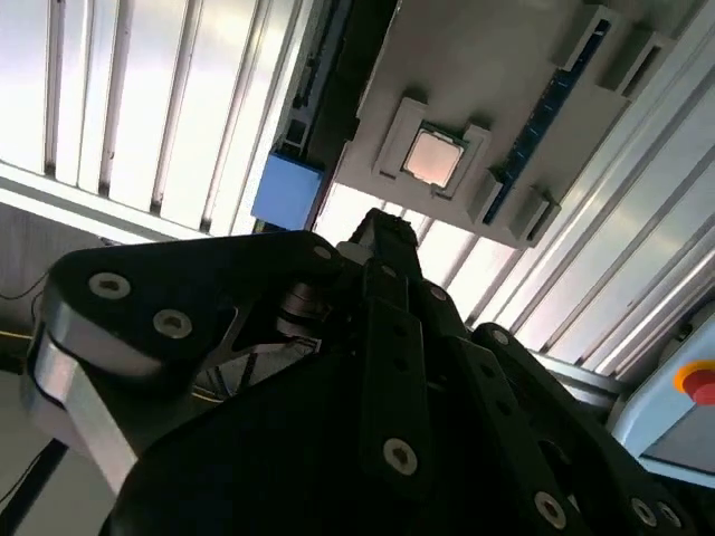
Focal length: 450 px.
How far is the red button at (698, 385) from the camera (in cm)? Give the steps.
True span ≈ 2.7 cm
Edge pixels: (698, 371), (698, 404)
Span in pixels = 404 − 371 = 33 px
Depth = focal length × true span / span in pixels = 450 × 2.7 / 33 = 36.8 cm
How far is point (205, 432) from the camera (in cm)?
6.3
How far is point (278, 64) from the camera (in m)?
0.289
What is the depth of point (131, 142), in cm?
31.9
